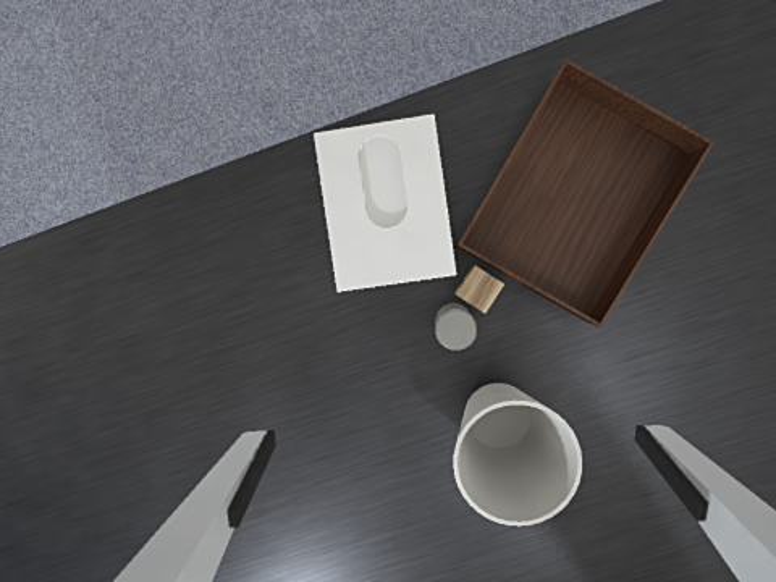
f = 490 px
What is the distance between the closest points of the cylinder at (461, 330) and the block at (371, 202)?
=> 2.7 centimetres
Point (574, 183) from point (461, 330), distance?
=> 17.8 centimetres
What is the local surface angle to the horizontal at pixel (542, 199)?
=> 0 deg
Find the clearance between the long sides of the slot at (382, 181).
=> 3.4 centimetres
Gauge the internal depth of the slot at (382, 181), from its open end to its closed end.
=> 0.6 centimetres
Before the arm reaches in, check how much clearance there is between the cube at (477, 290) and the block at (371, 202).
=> 1.0 centimetres
